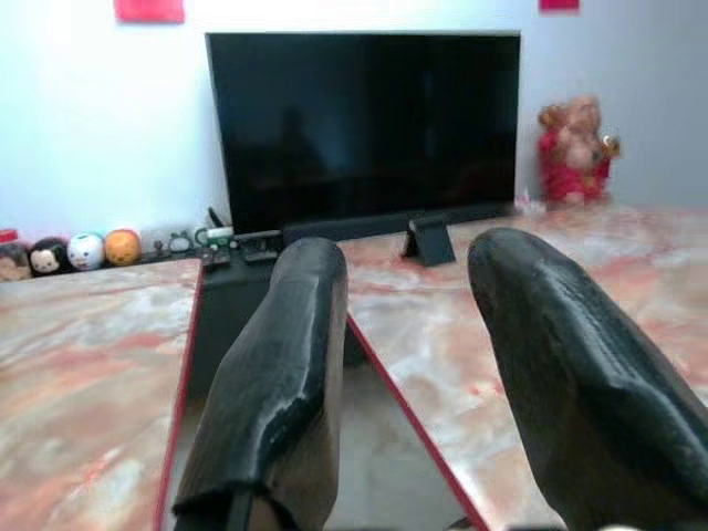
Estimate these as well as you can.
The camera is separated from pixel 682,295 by 22.5 inches.
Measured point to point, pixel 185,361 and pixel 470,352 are 12.5 inches apart.
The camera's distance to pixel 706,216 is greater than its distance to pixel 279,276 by 34.5 inches.
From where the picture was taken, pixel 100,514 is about 12.1 inches away.
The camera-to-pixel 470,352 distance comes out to 18.8 inches.
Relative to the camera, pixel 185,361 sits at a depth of 20.0 inches.
